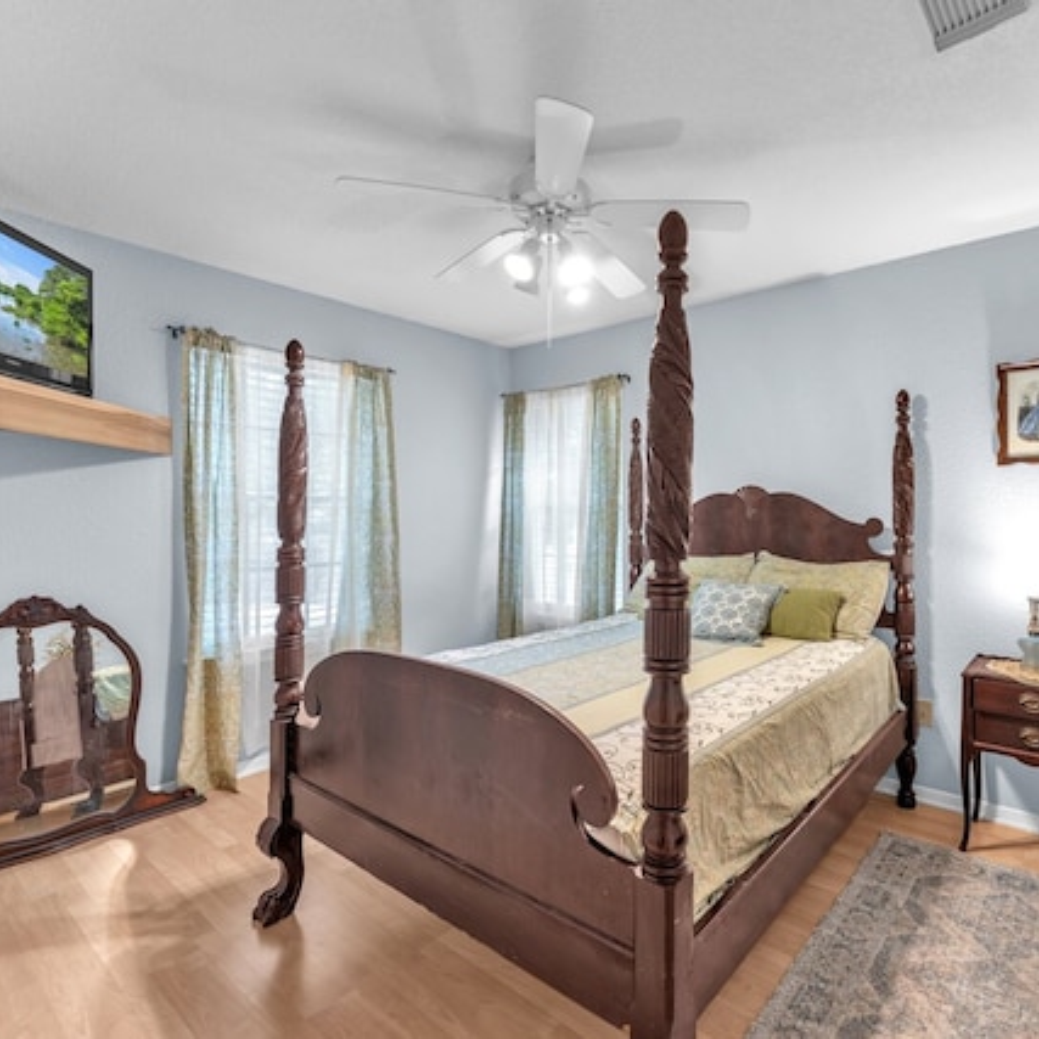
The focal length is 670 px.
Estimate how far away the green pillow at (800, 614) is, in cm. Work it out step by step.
Edges: (769, 613), (839, 613)
Physical span: about 31.9 cm
Span in the image = 839 - 769 = 70 px
Distance = focal length * physical span / span in the image = 670 * 31.9 / 70 = 305.3 cm
